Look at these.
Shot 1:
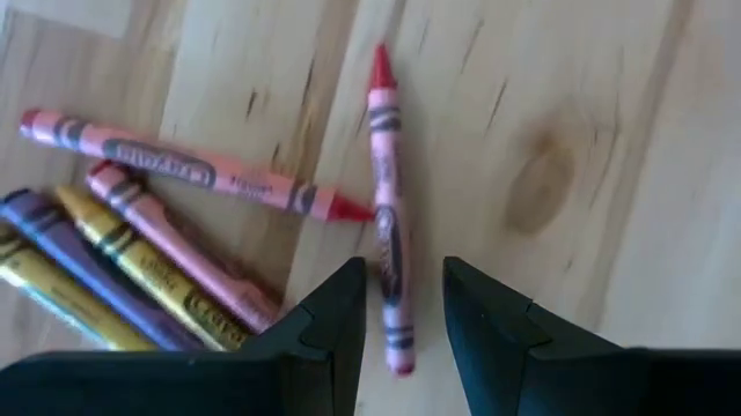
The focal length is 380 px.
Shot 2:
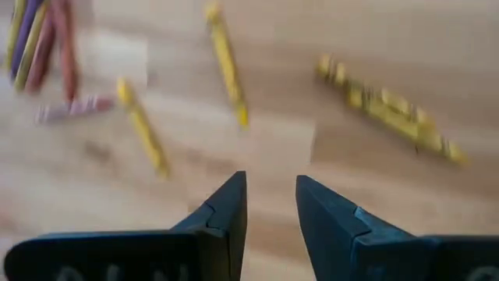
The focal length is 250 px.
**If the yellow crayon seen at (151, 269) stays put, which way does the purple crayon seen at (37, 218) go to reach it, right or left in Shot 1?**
Right

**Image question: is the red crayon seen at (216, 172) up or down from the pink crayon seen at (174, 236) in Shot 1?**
Up

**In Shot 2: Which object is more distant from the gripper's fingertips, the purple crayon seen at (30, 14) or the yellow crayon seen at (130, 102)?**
The purple crayon

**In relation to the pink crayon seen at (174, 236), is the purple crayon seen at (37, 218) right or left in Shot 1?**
Left

